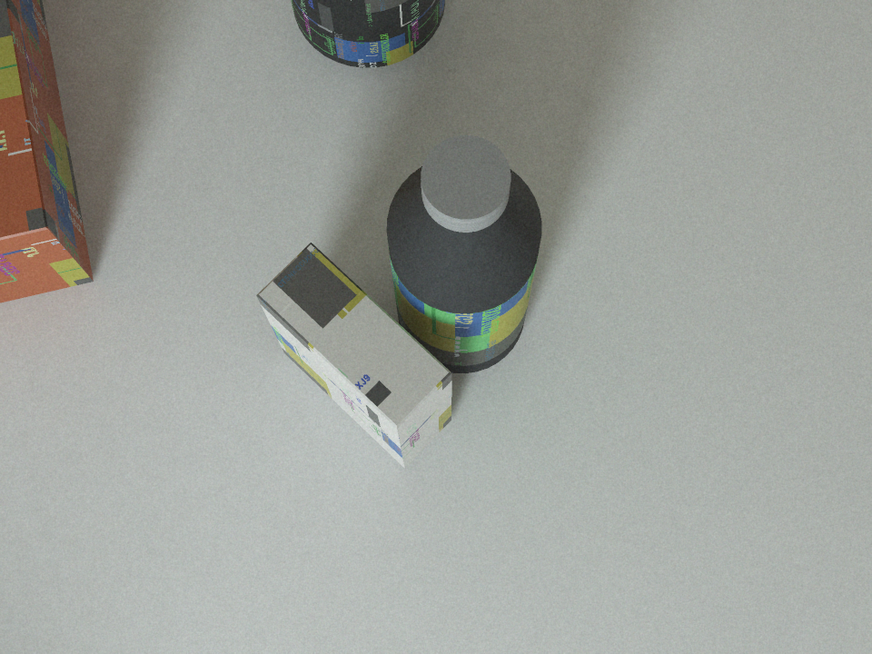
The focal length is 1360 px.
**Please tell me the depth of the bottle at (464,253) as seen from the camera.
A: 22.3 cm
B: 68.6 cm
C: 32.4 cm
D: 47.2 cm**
D: 47.2 cm

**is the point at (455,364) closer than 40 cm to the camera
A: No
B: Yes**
A: No

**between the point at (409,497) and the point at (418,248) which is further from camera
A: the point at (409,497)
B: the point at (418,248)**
A: the point at (409,497)

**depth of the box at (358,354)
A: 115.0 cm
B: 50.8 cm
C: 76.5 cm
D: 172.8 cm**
B: 50.8 cm

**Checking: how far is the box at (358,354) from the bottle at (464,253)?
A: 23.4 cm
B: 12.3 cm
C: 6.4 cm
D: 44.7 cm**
C: 6.4 cm

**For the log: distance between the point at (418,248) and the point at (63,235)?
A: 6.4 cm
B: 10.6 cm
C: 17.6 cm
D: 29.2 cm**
C: 17.6 cm

